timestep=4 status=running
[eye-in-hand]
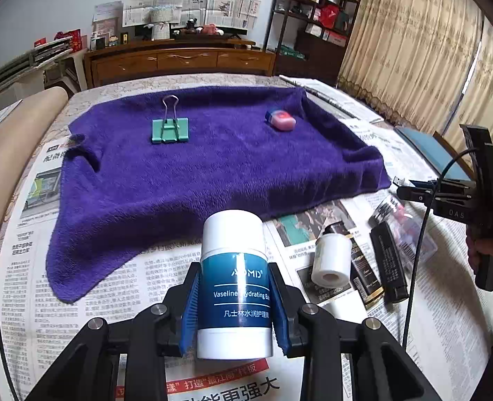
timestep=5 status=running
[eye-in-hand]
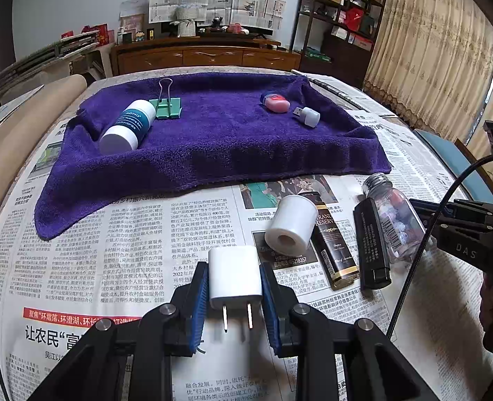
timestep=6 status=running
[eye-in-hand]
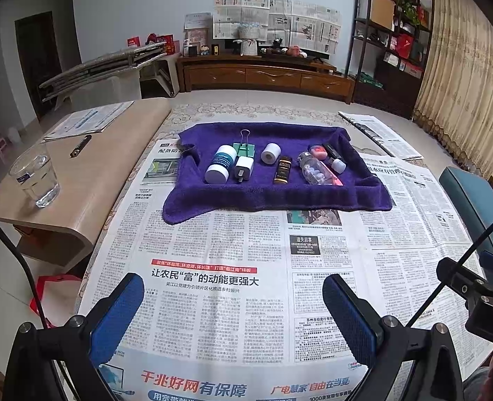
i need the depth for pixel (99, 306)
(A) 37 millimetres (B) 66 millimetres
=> B
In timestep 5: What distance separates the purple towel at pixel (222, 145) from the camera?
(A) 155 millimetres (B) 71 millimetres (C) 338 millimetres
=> A
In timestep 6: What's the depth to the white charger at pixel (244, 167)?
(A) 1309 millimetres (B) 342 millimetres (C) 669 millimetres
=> B
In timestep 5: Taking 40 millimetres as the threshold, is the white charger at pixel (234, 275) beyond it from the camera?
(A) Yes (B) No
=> A
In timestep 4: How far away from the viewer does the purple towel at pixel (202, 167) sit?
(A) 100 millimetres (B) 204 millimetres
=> B
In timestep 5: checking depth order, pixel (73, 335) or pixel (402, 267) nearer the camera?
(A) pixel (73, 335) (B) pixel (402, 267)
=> A
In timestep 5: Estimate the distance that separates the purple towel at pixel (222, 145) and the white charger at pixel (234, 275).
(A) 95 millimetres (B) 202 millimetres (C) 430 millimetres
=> A
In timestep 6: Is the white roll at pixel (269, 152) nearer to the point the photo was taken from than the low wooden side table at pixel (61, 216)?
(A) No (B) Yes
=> A
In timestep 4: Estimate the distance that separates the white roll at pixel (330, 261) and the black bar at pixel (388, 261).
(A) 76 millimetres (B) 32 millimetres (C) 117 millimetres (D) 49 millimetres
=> A
